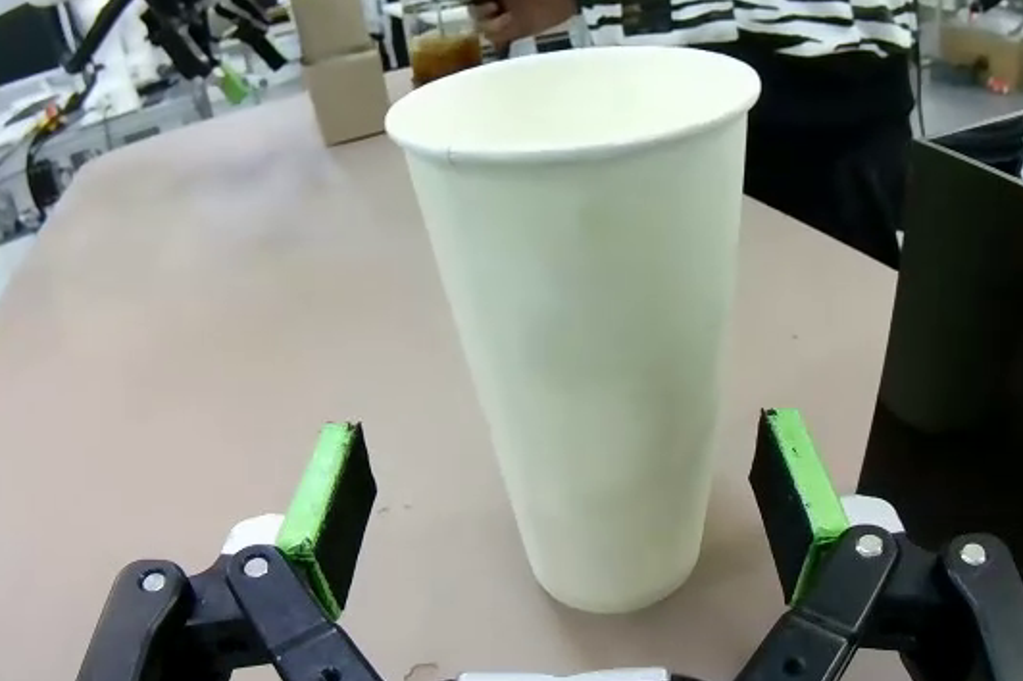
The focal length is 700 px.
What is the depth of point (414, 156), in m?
0.145
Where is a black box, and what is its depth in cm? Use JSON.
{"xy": [1002, 356], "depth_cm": 14.9}
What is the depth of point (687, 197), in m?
0.136
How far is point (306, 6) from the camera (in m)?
0.755
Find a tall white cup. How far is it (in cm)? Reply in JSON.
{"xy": [579, 318], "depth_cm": 14.7}
